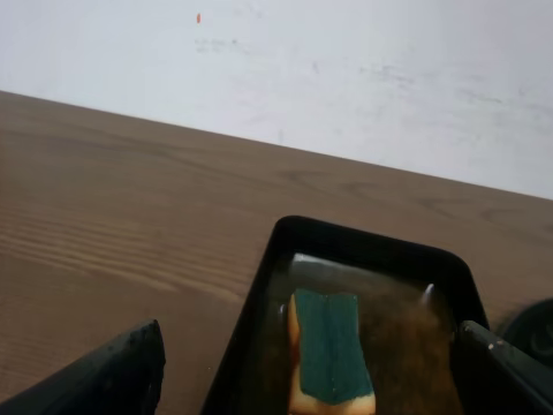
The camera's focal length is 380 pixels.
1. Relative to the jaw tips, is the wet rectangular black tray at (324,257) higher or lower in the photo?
The wet rectangular black tray at (324,257) is higher in the photo.
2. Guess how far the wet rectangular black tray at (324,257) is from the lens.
37.6 cm, roughly.
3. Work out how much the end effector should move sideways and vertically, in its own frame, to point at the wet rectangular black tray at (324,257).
You'd move 1.6 cm to the right and 13.8 cm down.
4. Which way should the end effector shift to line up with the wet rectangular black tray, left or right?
Right, that's it.
